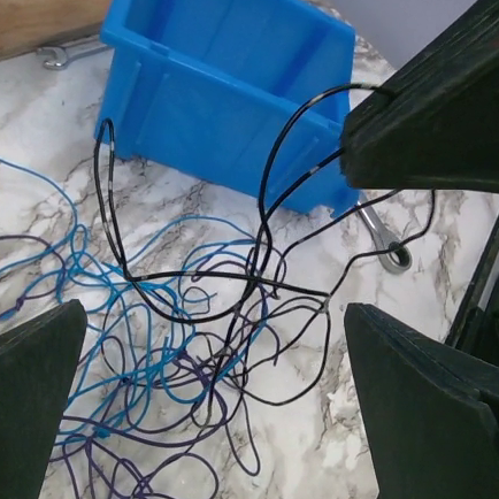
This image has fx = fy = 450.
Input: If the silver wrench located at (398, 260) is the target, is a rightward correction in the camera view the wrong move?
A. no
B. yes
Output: A
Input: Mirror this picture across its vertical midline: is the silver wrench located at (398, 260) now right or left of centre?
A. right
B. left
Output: B
